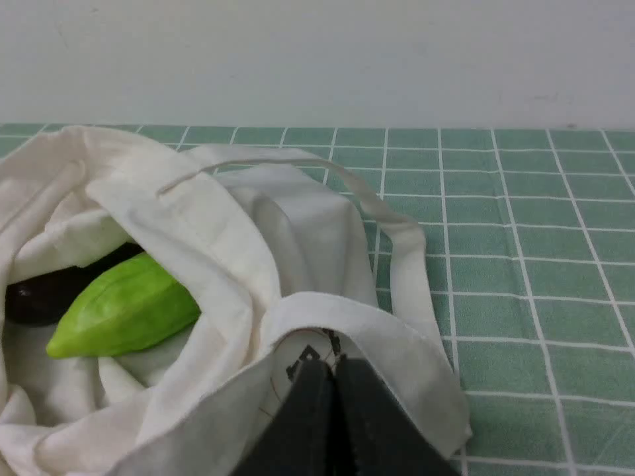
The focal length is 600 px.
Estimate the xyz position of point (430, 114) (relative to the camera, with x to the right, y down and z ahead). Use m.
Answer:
(0.108, -0.119, 0.579)

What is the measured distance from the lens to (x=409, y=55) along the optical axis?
543 millimetres

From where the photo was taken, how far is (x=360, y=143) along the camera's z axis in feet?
1.83

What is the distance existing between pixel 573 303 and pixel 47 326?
32.7 cm

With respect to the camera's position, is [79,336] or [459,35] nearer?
[79,336]

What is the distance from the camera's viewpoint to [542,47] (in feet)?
1.75

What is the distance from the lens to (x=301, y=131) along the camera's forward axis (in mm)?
581

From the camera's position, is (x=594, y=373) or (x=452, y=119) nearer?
(x=594, y=373)

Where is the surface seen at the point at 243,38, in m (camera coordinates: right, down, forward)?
(-0.066, -0.179, 0.538)

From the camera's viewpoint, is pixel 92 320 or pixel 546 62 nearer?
pixel 92 320

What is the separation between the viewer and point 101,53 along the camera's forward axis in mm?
556

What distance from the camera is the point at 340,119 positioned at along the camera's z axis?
0.59 m

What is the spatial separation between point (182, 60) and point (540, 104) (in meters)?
0.34

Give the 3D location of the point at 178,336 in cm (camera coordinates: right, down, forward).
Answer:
(-7.9, 5.6, 34.0)

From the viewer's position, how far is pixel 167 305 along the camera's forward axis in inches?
12.75

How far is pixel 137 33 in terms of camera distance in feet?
1.77

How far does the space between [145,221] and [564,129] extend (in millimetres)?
432

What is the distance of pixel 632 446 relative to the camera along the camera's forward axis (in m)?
0.09

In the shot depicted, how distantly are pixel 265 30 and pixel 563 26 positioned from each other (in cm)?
25.6

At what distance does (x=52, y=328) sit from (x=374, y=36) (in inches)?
14.10

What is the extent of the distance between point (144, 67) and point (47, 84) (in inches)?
4.03
